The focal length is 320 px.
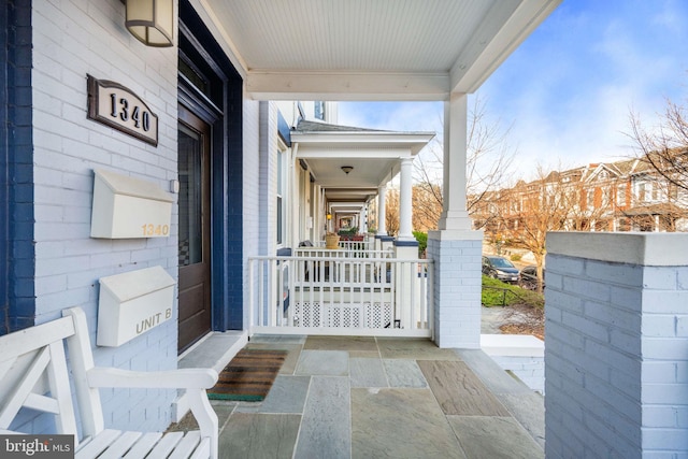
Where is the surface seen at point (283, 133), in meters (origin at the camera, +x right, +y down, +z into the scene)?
(-0.93, -1.47, 4.91)

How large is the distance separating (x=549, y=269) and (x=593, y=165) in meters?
7.92

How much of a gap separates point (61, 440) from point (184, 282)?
5.03ft

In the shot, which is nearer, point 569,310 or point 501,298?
point 569,310

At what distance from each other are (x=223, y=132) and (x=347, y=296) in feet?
9.87

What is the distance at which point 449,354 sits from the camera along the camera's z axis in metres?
2.96

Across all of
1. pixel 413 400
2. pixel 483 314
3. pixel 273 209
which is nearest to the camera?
pixel 413 400

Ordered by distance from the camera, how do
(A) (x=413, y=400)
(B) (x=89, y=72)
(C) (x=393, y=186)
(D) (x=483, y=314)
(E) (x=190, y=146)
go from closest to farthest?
(B) (x=89, y=72) → (A) (x=413, y=400) → (E) (x=190, y=146) → (D) (x=483, y=314) → (C) (x=393, y=186)

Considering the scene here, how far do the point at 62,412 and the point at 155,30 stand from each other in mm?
1633

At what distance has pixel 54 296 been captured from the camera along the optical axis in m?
1.14

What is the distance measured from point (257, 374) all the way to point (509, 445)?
1751 millimetres

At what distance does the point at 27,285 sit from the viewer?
1.06 meters

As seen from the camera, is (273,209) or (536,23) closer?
(536,23)

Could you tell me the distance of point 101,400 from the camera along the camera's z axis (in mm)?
1353

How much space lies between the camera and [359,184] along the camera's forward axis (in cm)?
1059

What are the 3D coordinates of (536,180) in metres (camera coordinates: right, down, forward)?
(4.96, -1.27, 8.22)

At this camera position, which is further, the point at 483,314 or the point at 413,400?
the point at 483,314

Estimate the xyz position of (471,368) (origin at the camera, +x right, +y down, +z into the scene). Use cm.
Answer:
(107, 116, 268)

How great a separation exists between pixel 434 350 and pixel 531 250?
6415 mm

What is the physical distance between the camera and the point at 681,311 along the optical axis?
88 cm

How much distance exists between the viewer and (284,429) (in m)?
1.84

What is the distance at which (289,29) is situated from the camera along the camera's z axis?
2.59m

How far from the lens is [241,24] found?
8.32ft
